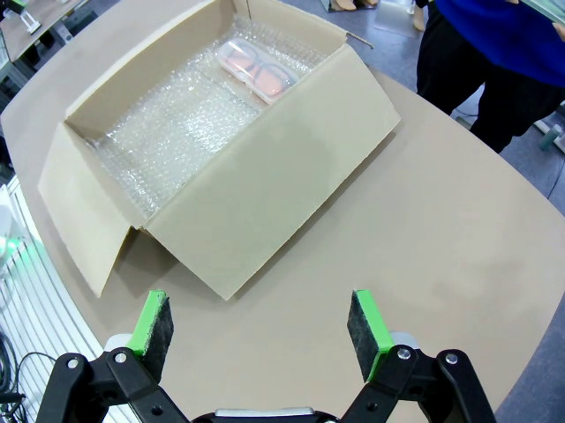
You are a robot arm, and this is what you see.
Which one is more distant from the lens: the spot at pixel (465, 315) or the spot at pixel (389, 397)? Answer: spot at pixel (465, 315)
Tell me the distance from the camera to the spot at pixel (278, 137). Give it in inches. Answer: 13.8
what depth is the spot at pixel (149, 118) at
Give it in inches. Answer: 18.8
What's the camera's distance to the spot at pixel (278, 331), in inches? Answer: 14.2
What is the depth separation between the spot at pixel (96, 300) and the spot at pixel (20, 156), the farther of the two, in inches? Answer: 5.0
